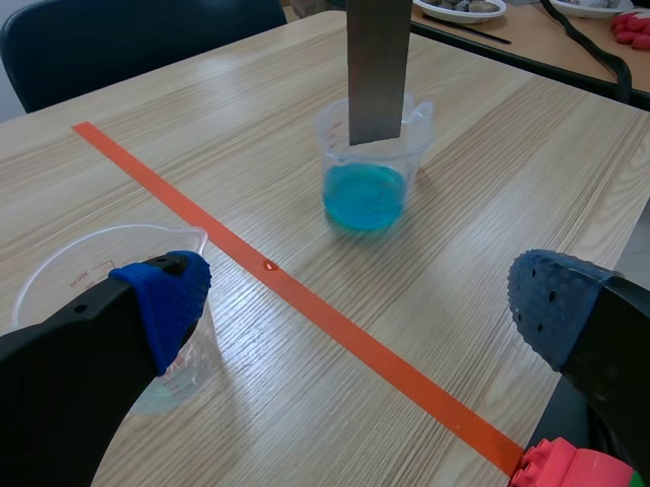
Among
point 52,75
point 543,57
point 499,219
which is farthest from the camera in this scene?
point 543,57

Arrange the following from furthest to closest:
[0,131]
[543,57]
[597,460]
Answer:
1. [543,57]
2. [0,131]
3. [597,460]

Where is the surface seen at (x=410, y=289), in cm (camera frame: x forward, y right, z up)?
(31.6, 6.5, -3.0)

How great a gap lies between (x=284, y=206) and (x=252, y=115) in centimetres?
17.2

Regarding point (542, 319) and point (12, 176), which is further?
point (12, 176)

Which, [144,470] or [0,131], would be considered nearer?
[144,470]

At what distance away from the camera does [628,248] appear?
36.6cm

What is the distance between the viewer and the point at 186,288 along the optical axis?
0.330 feet

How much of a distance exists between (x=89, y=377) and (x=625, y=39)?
90.4 cm

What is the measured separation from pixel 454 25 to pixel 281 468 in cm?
75.4

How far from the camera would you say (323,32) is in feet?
2.214

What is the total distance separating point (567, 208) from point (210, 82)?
0.461 meters

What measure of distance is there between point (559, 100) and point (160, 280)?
1.996 feet

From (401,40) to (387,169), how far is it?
8.9cm

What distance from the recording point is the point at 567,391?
261 mm

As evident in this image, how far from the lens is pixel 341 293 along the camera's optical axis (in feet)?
1.022

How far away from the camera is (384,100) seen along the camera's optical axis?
11.34 inches

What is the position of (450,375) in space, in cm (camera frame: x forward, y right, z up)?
(26.9, 8.2, -8.4)

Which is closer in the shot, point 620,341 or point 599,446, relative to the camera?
point 620,341

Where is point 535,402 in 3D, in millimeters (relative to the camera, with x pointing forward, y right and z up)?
(259, 135, -99)

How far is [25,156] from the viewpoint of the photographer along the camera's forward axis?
0.415 m

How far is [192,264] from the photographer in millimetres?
103

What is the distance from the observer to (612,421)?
8.1 cm
